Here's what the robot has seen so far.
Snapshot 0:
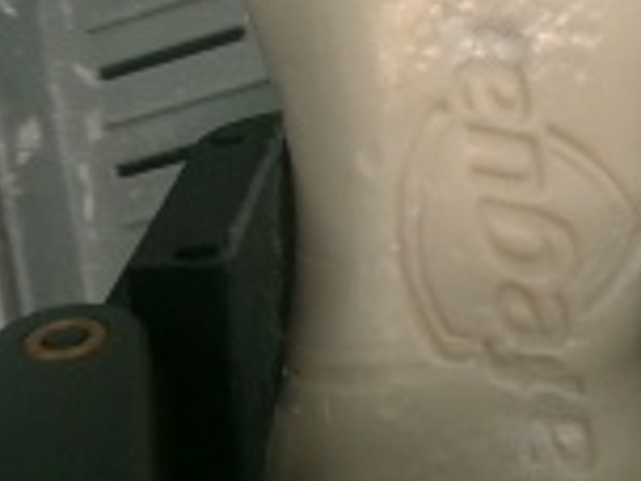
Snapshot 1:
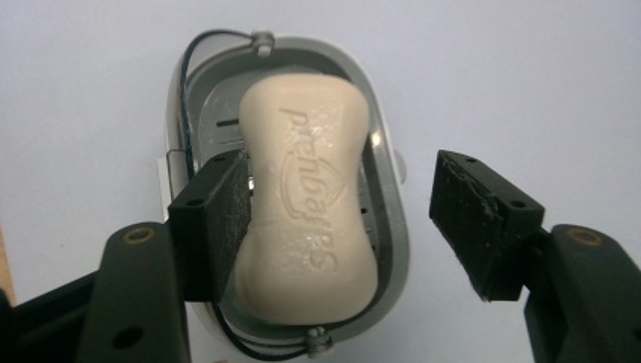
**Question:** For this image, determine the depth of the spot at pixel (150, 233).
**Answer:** ~72 mm

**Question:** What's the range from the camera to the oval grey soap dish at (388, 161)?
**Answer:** ~132 mm

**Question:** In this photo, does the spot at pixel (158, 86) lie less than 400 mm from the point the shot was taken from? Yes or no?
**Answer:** yes

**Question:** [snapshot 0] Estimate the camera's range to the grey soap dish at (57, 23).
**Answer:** ~148 mm

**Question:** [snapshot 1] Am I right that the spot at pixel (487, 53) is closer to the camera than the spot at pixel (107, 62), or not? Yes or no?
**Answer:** no

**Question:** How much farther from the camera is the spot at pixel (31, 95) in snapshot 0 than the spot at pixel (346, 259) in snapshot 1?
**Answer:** 40 mm

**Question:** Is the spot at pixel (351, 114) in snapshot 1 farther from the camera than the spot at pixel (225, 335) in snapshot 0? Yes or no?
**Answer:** yes

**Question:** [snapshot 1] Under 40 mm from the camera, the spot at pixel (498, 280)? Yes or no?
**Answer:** no

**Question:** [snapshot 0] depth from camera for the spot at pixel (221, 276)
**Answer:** ~74 mm

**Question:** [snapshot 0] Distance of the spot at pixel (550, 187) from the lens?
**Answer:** ~79 mm

